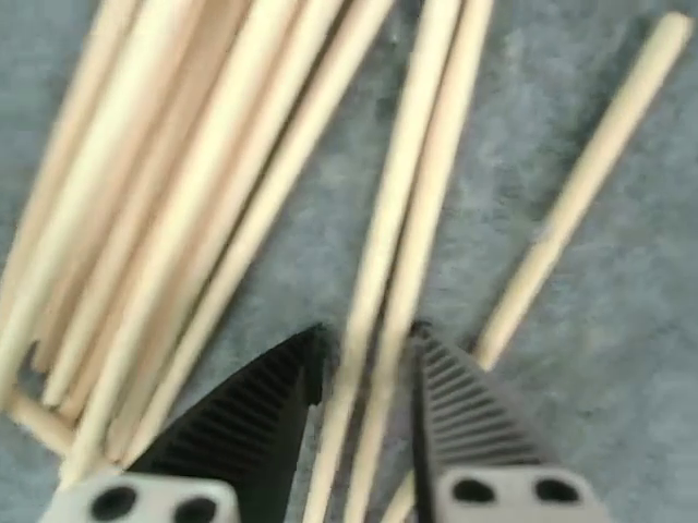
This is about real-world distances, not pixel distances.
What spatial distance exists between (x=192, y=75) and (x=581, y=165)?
0.08 metres

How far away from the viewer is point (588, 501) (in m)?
0.07

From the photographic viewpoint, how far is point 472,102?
104 millimetres

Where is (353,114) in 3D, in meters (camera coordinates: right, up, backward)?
(0.003, 0.030, -0.106)

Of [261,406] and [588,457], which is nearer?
[261,406]

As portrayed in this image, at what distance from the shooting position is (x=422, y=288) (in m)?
0.12

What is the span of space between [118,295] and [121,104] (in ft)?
0.16

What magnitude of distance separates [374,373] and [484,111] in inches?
2.84

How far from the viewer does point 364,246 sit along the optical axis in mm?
121

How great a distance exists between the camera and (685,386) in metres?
0.14

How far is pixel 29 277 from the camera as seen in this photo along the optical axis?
0.10 m

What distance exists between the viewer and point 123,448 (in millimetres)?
138

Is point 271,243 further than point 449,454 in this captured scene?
Yes

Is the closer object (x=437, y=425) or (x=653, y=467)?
(x=437, y=425)

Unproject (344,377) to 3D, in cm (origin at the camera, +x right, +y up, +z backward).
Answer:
(0.1, -3.3, -13.2)

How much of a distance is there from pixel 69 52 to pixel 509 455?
0.371 ft

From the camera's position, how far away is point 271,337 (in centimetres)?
13.5

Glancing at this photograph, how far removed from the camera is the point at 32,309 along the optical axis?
0.347 feet

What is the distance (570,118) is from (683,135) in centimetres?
2.4

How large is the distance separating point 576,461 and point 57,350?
5.96 inches

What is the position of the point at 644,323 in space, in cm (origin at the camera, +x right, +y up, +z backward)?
(7.8, -1.7, -12.7)
